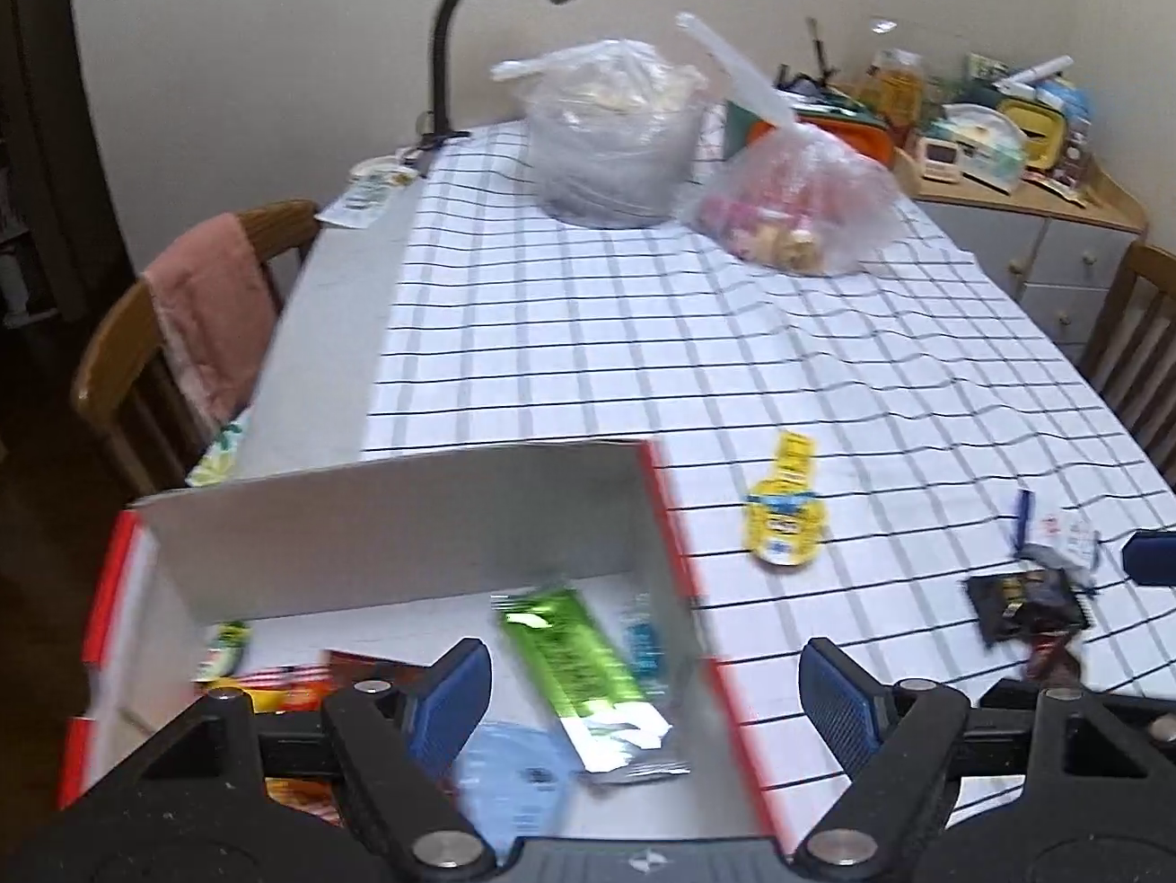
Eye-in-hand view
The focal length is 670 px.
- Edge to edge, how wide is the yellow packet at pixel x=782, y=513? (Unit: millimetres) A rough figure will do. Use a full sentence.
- The span of the yellow packet at pixel x=782, y=513 from edge to edge is 51 mm.
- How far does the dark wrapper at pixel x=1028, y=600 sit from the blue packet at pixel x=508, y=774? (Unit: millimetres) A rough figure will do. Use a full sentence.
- The 3D distance between the blue packet at pixel x=508, y=774 and the dark wrapper comes to 310 mm.
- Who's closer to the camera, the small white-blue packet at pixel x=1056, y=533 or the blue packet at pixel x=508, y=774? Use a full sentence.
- Out of the small white-blue packet at pixel x=1056, y=533 and the blue packet at pixel x=508, y=774, closest to the camera is the blue packet.
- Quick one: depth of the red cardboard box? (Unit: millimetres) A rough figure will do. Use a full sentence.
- The camera is separated from the red cardboard box by 360 mm.
